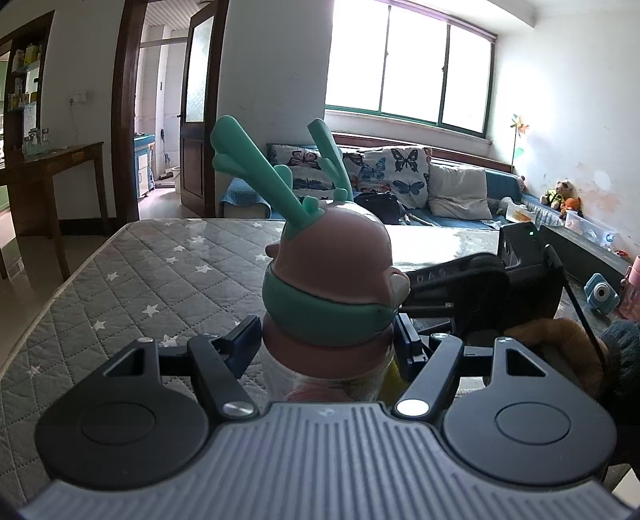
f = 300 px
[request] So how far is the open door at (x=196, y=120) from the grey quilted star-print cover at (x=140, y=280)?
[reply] about 7.8 feet
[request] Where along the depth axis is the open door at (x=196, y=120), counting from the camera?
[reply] about 7.3 feet
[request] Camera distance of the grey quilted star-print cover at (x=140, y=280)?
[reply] about 1.2 feet
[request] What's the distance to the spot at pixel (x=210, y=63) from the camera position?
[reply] about 5.8 feet
